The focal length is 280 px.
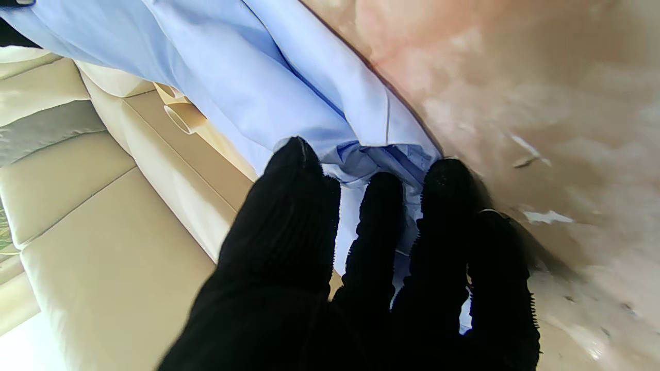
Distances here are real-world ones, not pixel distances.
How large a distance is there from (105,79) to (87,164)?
0.255 meters

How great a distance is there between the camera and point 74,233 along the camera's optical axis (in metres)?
0.483

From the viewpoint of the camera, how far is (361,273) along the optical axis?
116 millimetres

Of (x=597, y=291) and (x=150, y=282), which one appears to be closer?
(x=597, y=291)

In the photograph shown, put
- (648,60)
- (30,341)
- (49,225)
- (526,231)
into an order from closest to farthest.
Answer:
(648,60) < (526,231) < (30,341) < (49,225)

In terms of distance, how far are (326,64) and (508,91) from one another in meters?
0.075

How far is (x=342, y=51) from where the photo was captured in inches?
4.79

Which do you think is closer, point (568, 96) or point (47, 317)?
point (568, 96)

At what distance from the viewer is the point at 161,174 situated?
0.544 metres

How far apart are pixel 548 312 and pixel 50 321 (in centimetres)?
59.5

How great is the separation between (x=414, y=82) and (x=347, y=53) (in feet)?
0.112

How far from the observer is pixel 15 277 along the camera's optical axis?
1.446 feet

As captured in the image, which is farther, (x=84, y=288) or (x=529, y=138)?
(x=84, y=288)

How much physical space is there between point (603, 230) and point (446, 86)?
6.4 centimetres

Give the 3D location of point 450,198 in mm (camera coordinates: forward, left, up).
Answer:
(105, -44, -3)

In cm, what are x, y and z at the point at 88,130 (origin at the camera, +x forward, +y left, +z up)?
(62.9, 55.4, 13.5)

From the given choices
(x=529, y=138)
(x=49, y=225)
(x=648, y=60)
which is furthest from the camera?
(x=49, y=225)

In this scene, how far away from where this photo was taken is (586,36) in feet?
0.200

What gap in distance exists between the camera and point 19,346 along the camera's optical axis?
1.279 feet

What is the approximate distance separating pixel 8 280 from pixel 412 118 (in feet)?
2.170

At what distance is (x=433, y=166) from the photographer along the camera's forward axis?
0.370ft

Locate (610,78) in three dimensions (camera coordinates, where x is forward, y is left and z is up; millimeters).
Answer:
(62, -62, 25)

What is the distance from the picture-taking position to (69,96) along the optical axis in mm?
682
